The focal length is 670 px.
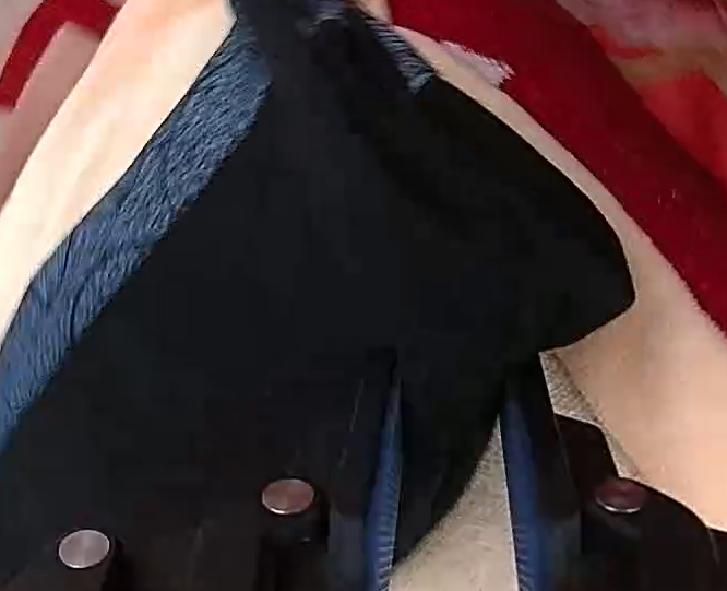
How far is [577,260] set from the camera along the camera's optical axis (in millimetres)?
126

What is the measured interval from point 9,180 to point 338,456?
0.244 metres

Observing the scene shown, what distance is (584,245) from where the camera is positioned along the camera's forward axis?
12.6 centimetres

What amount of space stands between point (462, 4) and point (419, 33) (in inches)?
0.54

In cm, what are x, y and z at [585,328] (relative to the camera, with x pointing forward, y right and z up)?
(12.6, 4.3, -0.7)

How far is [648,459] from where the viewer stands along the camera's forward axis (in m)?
0.119

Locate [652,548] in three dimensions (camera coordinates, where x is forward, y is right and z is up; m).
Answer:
(0.068, 0.031, -0.030)

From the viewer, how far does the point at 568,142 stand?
0.141 meters

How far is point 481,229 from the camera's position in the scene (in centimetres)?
13.2

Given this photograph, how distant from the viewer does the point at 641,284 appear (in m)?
0.126

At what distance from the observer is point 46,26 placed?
22.1 centimetres

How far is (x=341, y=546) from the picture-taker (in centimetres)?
7.7

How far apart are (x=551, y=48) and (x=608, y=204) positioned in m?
0.041

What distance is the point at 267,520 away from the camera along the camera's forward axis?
78mm

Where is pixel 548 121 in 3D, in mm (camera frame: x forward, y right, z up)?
(143, 41, 38)

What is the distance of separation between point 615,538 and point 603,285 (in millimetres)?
63

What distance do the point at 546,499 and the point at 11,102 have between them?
248 millimetres
